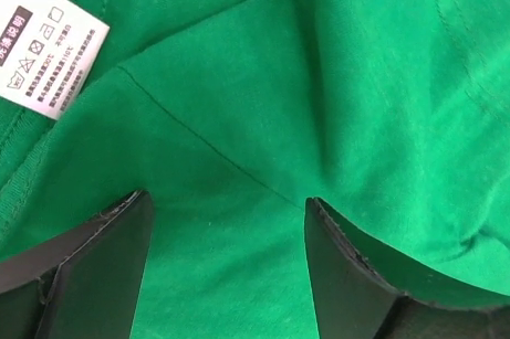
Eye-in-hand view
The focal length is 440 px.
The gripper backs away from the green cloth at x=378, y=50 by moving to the left.
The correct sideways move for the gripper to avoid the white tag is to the right.
